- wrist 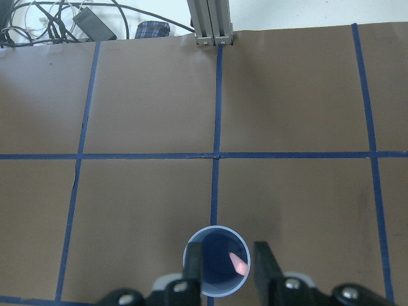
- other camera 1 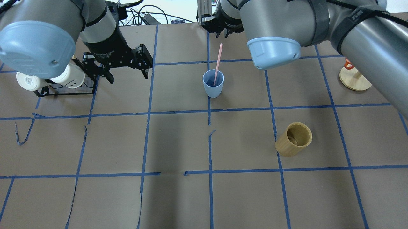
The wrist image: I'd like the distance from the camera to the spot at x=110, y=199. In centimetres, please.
48.8
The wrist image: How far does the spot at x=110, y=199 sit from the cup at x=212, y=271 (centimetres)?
20.3
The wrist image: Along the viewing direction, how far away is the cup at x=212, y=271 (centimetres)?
42.8
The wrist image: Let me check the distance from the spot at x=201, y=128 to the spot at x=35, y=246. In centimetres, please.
33.6
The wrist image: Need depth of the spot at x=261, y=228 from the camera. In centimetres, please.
44.1
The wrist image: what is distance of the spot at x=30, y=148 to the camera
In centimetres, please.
53.7
